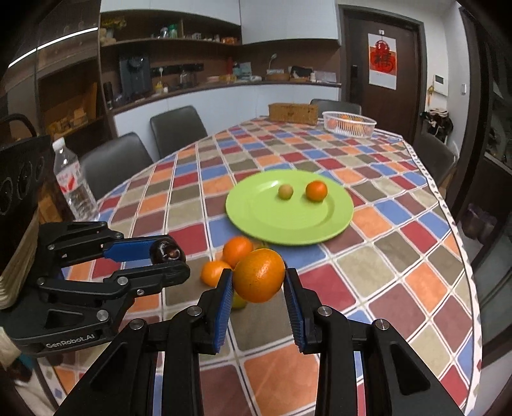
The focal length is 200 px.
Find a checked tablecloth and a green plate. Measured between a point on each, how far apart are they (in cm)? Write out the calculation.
Checked tablecloth: at (400, 272), depth ~ 21.6 cm
Green plate: at (256, 221), depth ~ 30.7 cm
Difference in the image plane ~ 21.3 cm
Depth difference = 30.7 - 21.6 = 9.1 cm
Total distance = sqrt(difference in the image plane**2 + depth difference**2) = sqrt(21.3**2 + 9.1**2) = 23.2 cm
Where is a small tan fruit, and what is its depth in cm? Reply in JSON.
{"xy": [285, 191], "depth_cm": 34.5}
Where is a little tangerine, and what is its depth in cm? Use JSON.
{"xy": [316, 190], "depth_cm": 32.9}
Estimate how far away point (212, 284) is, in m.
0.216
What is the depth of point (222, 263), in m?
0.225
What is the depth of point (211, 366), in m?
0.151
